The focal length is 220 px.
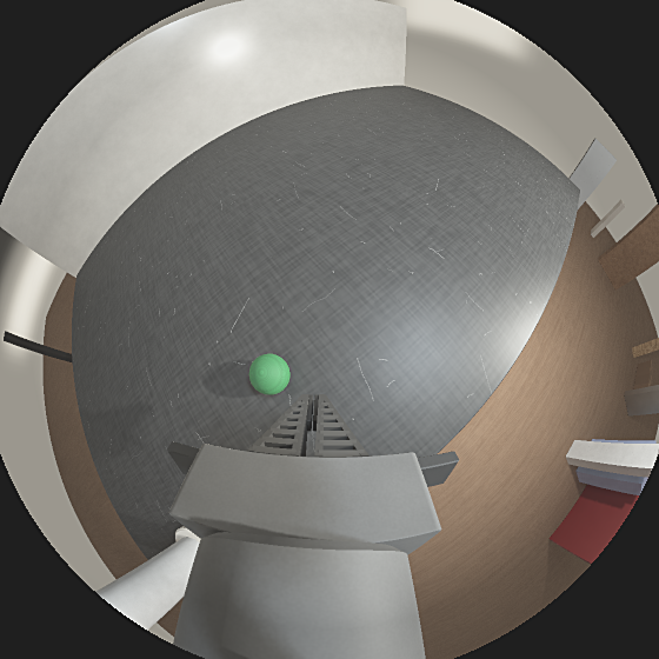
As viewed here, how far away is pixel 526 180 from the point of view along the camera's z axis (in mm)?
303

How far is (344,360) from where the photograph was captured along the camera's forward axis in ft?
0.770

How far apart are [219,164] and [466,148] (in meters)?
0.632

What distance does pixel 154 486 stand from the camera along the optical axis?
20.3 cm

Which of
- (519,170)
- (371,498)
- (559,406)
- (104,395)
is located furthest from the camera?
(559,406)

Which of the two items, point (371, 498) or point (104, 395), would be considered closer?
point (371, 498)

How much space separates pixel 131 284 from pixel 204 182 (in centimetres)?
28.4

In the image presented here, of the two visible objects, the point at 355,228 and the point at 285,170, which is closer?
the point at 355,228

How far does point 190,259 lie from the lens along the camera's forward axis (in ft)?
0.999

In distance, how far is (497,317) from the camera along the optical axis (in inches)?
8.97

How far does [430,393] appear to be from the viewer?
0.704ft

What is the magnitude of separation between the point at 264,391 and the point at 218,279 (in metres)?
0.184

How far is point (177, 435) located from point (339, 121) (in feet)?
2.535

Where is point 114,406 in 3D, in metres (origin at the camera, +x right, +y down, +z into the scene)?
(-0.397, 0.142, 0.246)

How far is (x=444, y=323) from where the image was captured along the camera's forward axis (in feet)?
0.768

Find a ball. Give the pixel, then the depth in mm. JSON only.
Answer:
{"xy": [270, 374], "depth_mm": 197}

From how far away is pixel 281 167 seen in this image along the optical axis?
13.75 inches

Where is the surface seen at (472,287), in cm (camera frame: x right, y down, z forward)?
(18.8, -5.5, 24.2)
